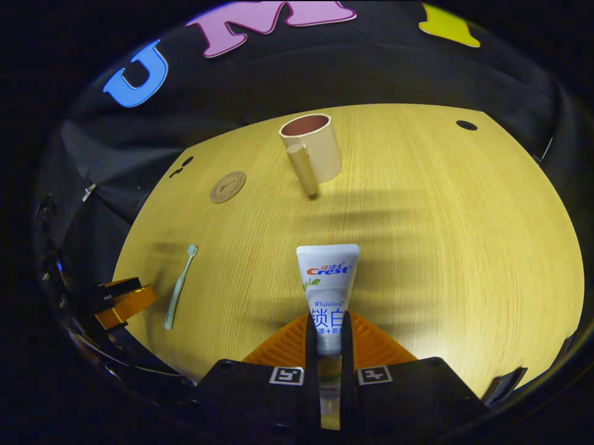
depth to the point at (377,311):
175 mm
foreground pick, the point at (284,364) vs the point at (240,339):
the point at (284,364)
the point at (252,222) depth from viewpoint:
314 mm
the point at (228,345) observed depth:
207 mm
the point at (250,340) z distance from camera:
203 mm
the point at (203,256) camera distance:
312 mm
